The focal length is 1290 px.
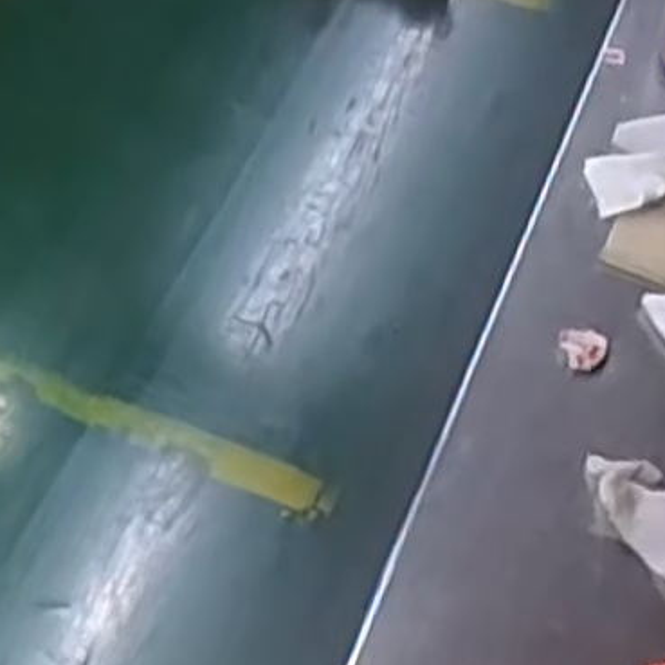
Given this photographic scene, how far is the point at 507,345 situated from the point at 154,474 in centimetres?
17.4

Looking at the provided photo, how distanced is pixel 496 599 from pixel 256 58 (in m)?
0.344

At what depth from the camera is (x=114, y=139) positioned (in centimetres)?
69.3

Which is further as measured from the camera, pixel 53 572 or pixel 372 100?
pixel 372 100

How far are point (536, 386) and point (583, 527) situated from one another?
0.224ft

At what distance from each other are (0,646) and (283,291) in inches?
8.53

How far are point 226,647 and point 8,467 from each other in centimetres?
13.5

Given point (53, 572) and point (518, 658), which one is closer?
point (518, 658)

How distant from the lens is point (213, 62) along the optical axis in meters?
0.728

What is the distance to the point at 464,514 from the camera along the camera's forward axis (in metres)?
0.556

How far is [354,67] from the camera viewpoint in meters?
0.740

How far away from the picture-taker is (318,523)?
1.950 feet

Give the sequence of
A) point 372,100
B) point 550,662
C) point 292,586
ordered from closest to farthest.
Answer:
point 550,662
point 292,586
point 372,100

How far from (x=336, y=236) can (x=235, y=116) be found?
9.9cm

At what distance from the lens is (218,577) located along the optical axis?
1.907 feet

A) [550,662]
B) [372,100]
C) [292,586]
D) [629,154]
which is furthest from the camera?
[372,100]

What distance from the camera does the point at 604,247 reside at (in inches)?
24.65

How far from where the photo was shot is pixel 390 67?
0.739 meters

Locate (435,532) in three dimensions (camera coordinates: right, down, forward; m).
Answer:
(0.043, 0.083, 0.551)

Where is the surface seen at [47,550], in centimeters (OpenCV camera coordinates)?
(-12.7, 9.6, 58.8)

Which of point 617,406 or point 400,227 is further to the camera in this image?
point 400,227

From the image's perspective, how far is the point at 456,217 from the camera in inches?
26.12

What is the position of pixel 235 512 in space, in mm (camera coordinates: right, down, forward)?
(-44, 81, 597)
